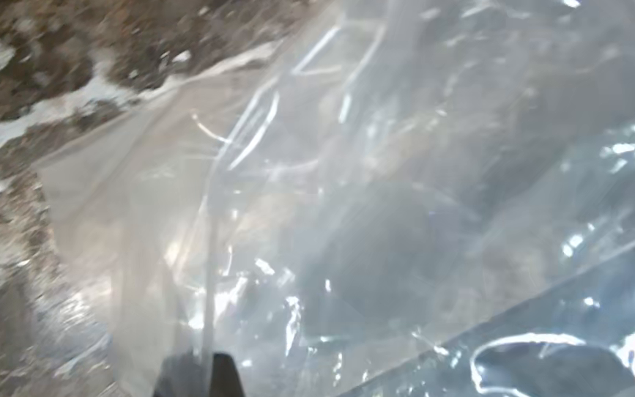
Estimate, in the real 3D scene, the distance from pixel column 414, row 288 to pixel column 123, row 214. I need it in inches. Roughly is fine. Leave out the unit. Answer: 5
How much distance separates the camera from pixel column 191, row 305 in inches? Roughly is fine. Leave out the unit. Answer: 9
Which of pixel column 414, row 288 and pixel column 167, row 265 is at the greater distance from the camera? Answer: pixel column 414, row 288
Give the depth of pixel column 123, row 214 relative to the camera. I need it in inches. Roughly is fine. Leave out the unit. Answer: 8
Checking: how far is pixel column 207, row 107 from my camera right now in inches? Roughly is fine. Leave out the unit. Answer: 8
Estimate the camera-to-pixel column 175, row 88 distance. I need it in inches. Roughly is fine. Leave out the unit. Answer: 7
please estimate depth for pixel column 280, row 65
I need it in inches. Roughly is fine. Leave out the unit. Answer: 8
